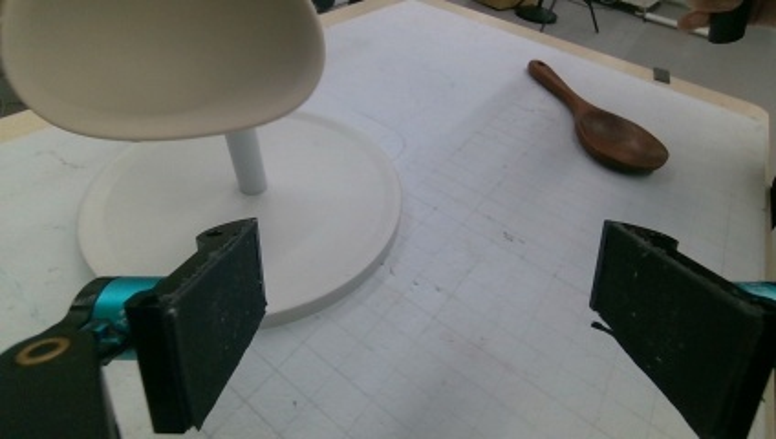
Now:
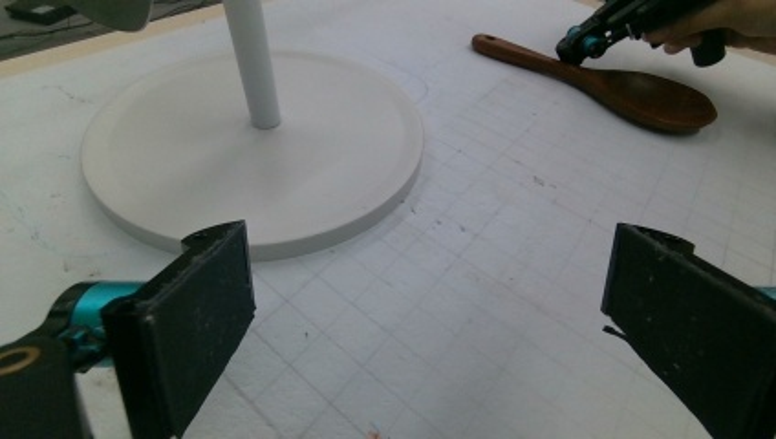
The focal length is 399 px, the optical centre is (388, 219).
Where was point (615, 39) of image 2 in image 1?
moved
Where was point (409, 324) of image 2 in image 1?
[388, 389]
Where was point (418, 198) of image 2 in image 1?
[396, 259]
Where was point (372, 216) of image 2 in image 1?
[354, 282]
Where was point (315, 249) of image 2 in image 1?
[301, 316]
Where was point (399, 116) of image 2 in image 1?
[379, 176]
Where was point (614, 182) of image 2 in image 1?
[577, 234]
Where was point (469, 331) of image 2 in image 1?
[443, 393]
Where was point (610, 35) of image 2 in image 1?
moved
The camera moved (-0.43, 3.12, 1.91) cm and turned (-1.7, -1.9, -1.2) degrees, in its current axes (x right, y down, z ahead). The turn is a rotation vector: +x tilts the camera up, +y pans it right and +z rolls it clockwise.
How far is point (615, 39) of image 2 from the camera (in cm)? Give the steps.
Same point in image 1: it moved, so can't triangulate
Depth by eye ≈ 34.1 cm
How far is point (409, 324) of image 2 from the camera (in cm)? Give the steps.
Same point in image 1: (388, 389)
Lens distortion: small
Corrected for the turn = (388, 389) rotated by (1.7, 1.9, 1.2) degrees = (398, 375)
Shift in y = 375 − 324 = 51 px
Pixels from centre = 375 − 219 = 156 px
Depth = (focal length × move down − pixels from centre × move ahead) / shift = (399 × 3.12 − 156 × 1.91) / 51 = (1244.88 − 297.96) / 51 = 946.92 / 51 = 18.6 cm
